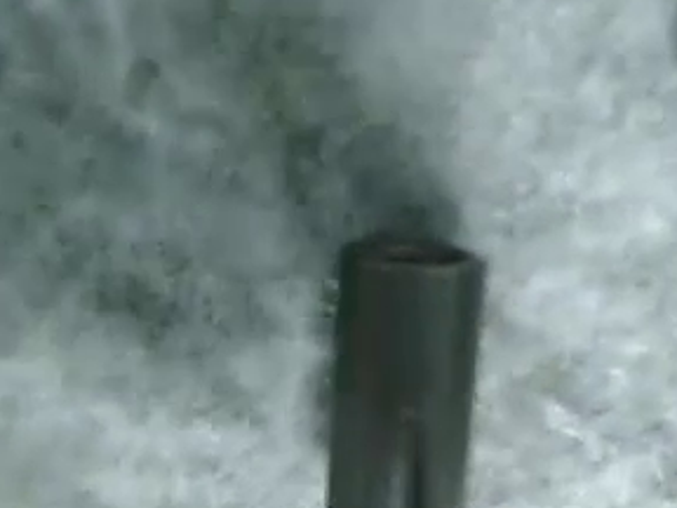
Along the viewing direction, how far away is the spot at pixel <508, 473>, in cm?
The depth is 13.8 centimetres.
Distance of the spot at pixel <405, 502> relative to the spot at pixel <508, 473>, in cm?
Approximately 2.1 centimetres.
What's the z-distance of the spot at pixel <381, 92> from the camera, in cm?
Around 13.0 centimetres.
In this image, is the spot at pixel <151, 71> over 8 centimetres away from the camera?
yep
